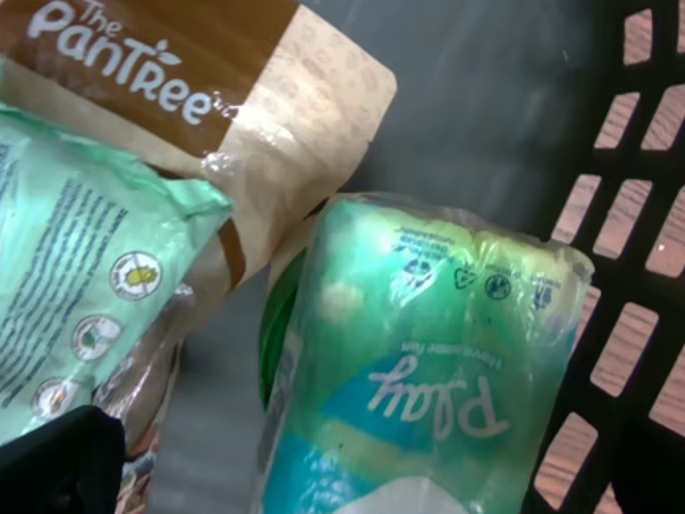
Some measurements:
(1) The surface at (113, 479) to the surface at (508, 155), how far (inches)? A rough figure will do.
Solution: 7 in
(2) what is distance of the surface at (620, 83) to the camera
(in inches) A rough figure will do.
Solution: 7 in
(3) Given the surface at (97, 309) and the surface at (382, 291), return the one closer to the camera.
Solution: The surface at (382, 291)
(4) distance the surface at (382, 291) and the surface at (97, 309)
(in inches) A rough figure will do.
Solution: 3 in
(5) the surface at (113, 479) further from lens than the surface at (508, 155)
Solution: No
